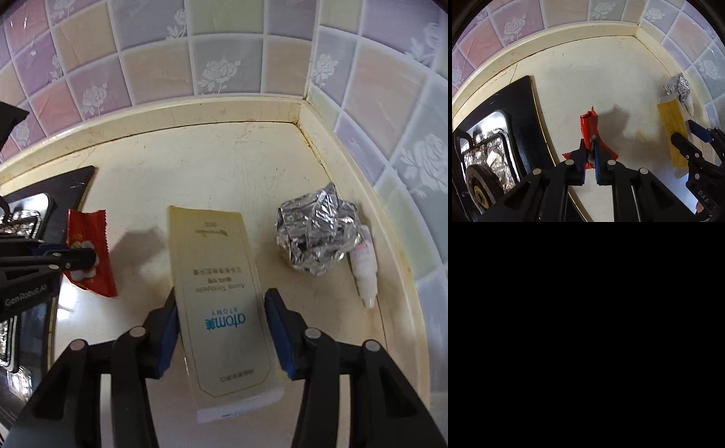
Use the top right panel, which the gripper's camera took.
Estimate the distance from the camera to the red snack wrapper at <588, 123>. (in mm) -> Looks like 108 millimetres.
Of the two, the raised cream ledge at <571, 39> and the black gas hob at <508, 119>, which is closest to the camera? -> The black gas hob, I think.
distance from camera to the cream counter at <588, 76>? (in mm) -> 176 millimetres from the camera.
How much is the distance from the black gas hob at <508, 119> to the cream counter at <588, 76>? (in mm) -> 157 millimetres
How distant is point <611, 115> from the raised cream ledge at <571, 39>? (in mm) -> Approximately 199 millimetres.
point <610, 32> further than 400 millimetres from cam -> no
